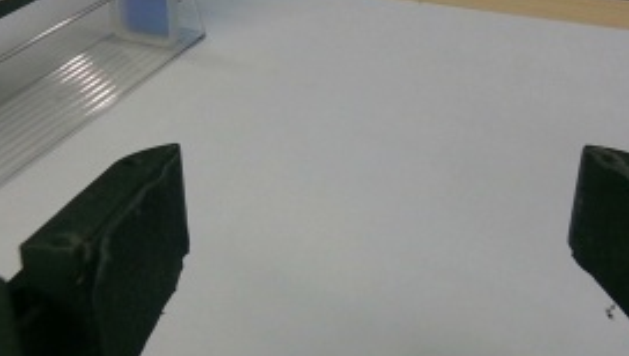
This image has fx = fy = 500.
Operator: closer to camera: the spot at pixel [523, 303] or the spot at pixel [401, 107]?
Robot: Of the spot at pixel [523, 303] and the spot at pixel [401, 107], the shallower in depth is the spot at pixel [523, 303].
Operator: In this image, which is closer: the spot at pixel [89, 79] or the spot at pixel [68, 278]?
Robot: Between the spot at pixel [89, 79] and the spot at pixel [68, 278], the lens is nearest to the spot at pixel [68, 278].
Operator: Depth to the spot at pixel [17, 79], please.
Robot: Seen from the camera, the spot at pixel [17, 79] lies at a depth of 42.9 cm.
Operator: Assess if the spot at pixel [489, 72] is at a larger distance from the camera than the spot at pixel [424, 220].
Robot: yes
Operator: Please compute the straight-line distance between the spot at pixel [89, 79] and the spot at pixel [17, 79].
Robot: A string stretched from the spot at pixel [89, 79] to the spot at pixel [17, 79] would measure 6.9 cm.
